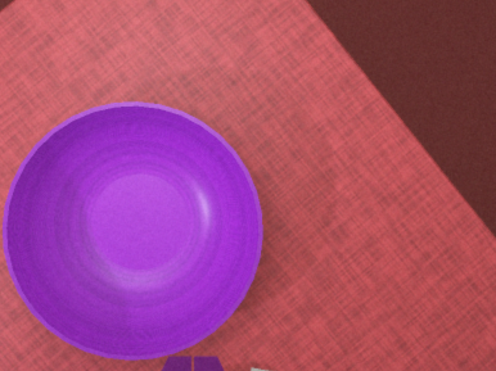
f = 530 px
The gap from the gripper tips to the bowl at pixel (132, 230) is around 10.7in.
To reach the spot at pixel (217, 18), the hand has to go right.
The spot at pixel (190, 138) is located 9.8in from the end effector's fingertips.
The gripper's vertical error to the spot at pixel (217, 18), expressed in its own frame, is 4.3in up.
The left/right displacement of the spot at pixel (147, 19) relative to the tool tip is 1.4in to the left.
